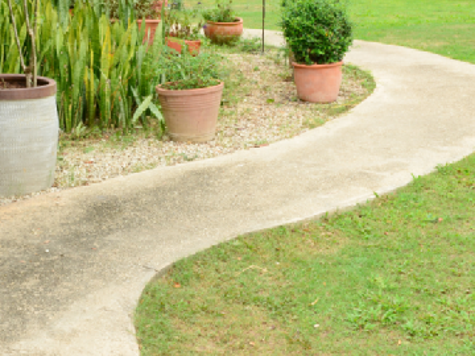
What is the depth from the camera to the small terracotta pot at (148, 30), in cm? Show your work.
Edges: (148, 18), (148, 44)
True size across the line of sight ≈ 31.4 cm
Apparent size = 44 − 18 = 26 px
Focal length ≈ 680 px
Depth = focal length × true size ÷ apparent size = 680 × 31.4 ÷ 26 = 821.2 cm
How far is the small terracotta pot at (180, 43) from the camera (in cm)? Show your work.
Edges: (166, 44), (200, 47)
True size across the line of sight ≈ 38.3 cm
Apparent size = √((200 − 166)² + (47 − 44)²) = 34 px
Depth = focal length × true size ÷ apparent size = 680 × 38.3 ÷ 34 = 766.0 cm
